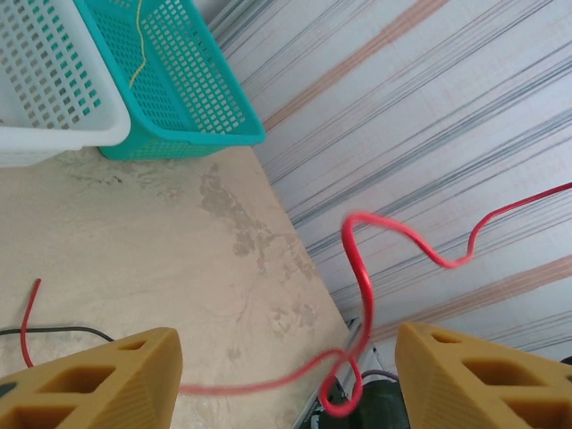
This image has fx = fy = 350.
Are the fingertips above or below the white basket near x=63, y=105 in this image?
The fingertips appear below the white basket near x=63, y=105 in the image.
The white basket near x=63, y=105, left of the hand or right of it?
Left, I think.
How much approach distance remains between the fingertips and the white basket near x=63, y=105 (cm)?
About 27.0 centimetres along the axis.
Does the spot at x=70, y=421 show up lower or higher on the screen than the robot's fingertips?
In the camera image, the spot at x=70, y=421 appears lower than the robot's fingertips.
